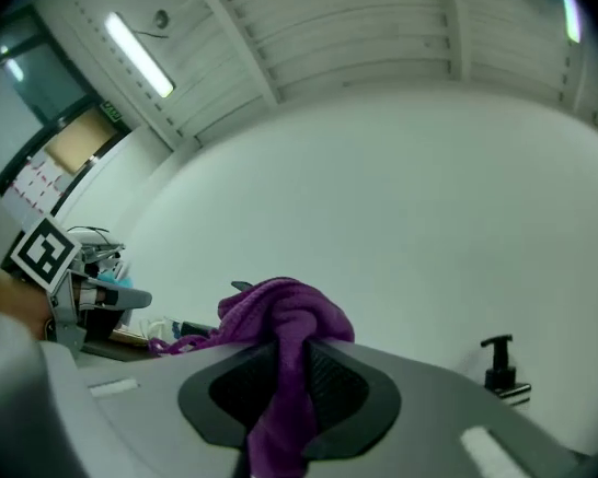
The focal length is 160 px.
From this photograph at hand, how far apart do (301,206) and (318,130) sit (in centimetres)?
53.7

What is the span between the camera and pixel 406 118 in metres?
0.56

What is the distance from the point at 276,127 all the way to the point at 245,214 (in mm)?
847

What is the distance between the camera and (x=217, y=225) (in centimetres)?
56.9

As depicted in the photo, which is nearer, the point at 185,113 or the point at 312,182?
the point at 312,182

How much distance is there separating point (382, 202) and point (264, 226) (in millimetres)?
308

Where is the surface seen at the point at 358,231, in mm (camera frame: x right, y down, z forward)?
(124, -17, 333)

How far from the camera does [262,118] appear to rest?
1.42 m

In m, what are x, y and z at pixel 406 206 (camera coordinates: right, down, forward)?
(0.233, -0.074, 0.322)

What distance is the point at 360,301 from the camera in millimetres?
253

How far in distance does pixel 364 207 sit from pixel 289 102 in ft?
5.96

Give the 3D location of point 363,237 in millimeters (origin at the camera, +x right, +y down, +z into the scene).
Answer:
(128, -3, 320)

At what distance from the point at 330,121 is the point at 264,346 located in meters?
0.98

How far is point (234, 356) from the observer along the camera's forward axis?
2.54 inches

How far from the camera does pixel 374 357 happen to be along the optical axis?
0.200 ft

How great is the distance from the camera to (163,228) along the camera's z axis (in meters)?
0.84

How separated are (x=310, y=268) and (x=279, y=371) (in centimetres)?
24.7

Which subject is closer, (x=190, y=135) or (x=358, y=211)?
(x=358, y=211)

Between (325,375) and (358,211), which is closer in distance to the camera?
(325,375)

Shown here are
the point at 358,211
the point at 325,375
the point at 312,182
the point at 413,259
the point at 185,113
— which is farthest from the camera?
the point at 185,113

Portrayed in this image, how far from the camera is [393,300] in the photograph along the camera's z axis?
0.23 m

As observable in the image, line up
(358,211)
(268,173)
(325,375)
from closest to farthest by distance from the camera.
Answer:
(325,375), (358,211), (268,173)

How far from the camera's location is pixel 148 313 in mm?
454
